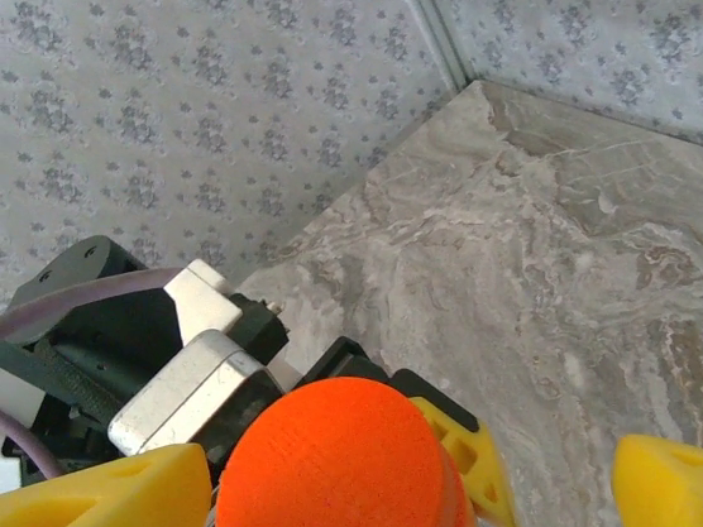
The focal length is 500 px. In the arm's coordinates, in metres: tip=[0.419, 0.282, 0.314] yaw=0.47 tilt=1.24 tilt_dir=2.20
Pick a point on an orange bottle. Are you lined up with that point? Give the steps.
Orange bottle: at (340, 484)
Going straight down, the gripper lands at: (419, 471)
Gap right in the image ≈ -0.014 m
Gap up in the image ≈ -0.002 m
Image right, in the arm's axes = (cos(yaw), sin(yaw)) = (cos(0.47), sin(0.47)) = (0.892, 0.453)
Image up, in the arm's axes = (-sin(yaw), cos(yaw)) = (-0.453, 0.892)
Move = gap right × image right + gap up × image up = -0.014 × (0.892, 0.453) + (-0.002) × (-0.453, 0.892) = (-0.012, -0.008) m
Target = tip + move = (0.419, 0.282) + (-0.012, -0.008) = (0.407, 0.274) m
Distance to move = √((-0.012)² + (-0.008)²) = 0.014 m
Lined up (within 0.02 m)? 0.014 < 0.02, so yes
